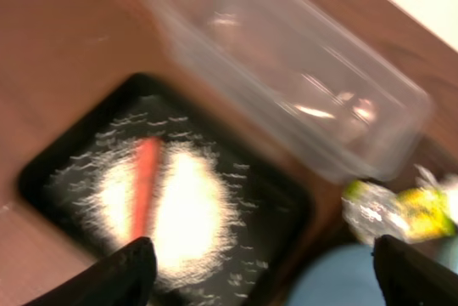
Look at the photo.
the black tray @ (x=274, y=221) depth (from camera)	0.337 m
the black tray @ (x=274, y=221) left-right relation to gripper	right
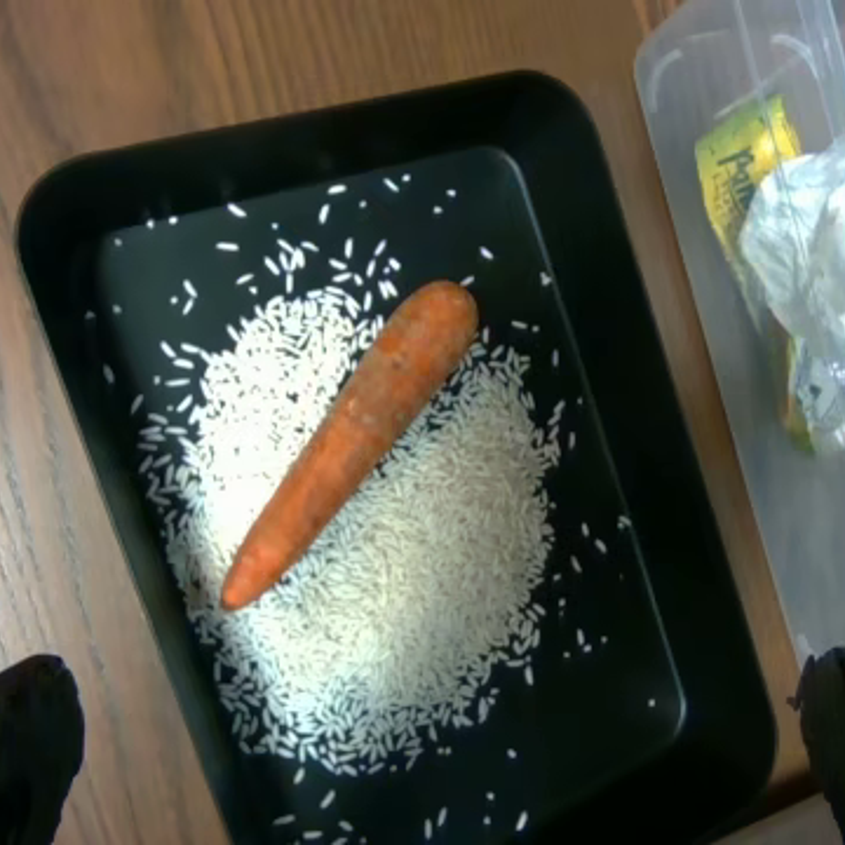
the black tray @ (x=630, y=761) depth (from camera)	0.300 m
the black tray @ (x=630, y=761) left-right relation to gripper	right
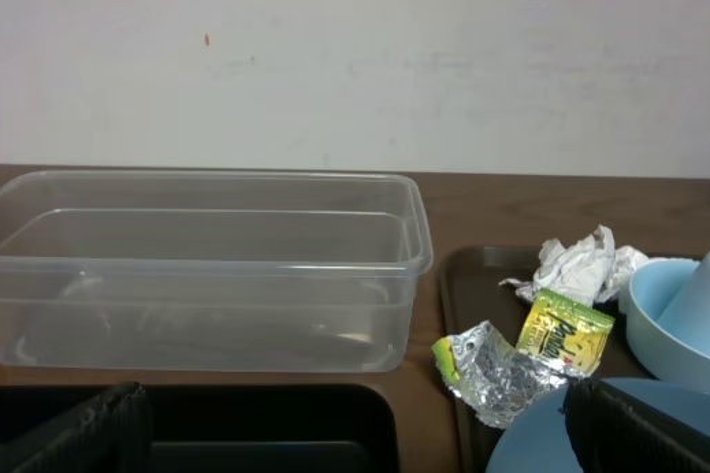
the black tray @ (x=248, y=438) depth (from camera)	0.267 m
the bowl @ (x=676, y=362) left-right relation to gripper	right
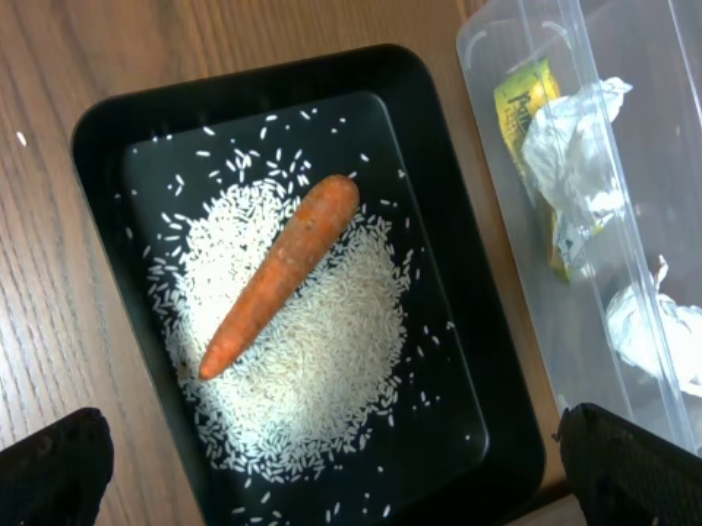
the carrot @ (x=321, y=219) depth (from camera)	0.250 m
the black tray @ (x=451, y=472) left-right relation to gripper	right
